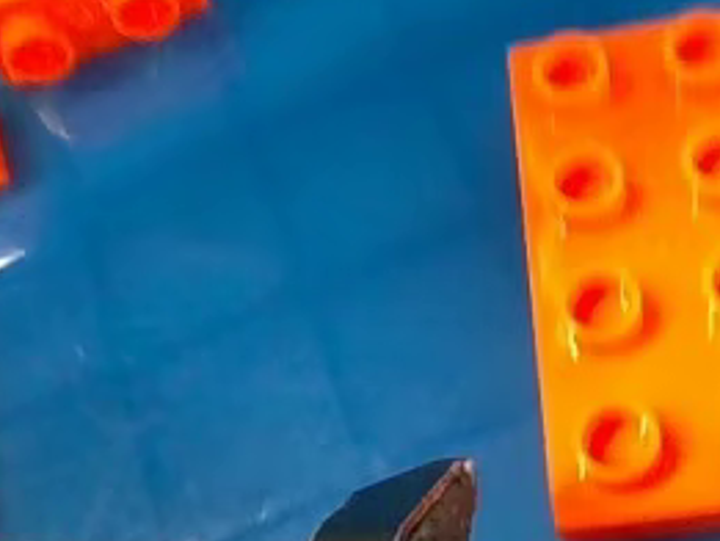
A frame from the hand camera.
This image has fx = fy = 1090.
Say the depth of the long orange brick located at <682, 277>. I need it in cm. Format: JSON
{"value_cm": 12.3}
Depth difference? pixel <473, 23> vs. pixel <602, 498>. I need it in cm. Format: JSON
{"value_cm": 5.1}
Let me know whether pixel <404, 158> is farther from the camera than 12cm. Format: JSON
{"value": true}
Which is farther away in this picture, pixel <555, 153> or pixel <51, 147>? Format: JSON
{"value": "pixel <51, 147>"}
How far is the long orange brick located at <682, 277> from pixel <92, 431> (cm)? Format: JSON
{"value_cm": 7.9}
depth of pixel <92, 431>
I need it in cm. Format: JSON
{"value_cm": 14.8}
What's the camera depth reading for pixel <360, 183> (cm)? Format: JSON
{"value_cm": 15.5}
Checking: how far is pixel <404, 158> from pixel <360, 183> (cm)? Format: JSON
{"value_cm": 0.7}
